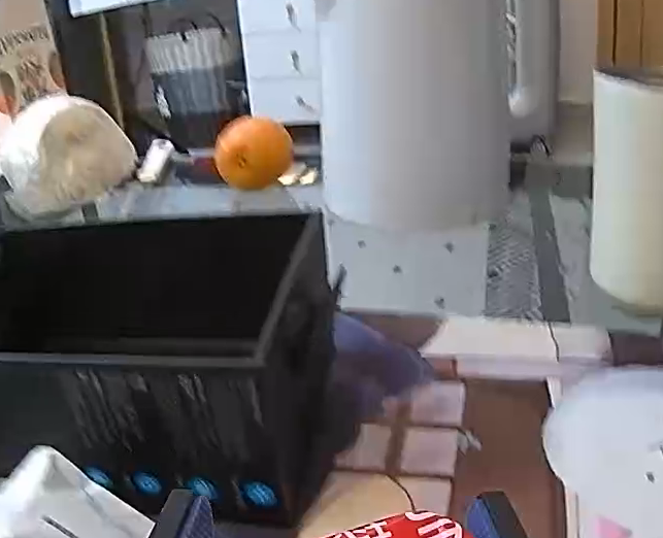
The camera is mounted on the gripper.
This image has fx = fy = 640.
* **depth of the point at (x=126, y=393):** 19 centimetres
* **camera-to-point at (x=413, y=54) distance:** 39 centimetres
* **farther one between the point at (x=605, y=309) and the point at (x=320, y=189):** The point at (x=320, y=189)
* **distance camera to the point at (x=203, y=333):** 30 centimetres
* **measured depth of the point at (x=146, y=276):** 30 centimetres
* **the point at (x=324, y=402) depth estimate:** 27 centimetres
